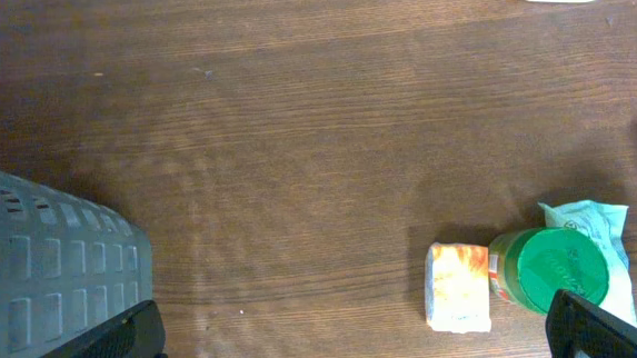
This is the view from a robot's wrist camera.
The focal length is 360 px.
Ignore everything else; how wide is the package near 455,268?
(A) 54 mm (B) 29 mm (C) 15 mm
A
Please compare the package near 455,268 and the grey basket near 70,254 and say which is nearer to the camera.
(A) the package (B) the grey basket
B
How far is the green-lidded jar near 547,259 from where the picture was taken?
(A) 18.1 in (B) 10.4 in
B
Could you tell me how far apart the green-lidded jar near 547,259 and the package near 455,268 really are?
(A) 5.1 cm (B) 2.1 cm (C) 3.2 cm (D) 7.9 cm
D
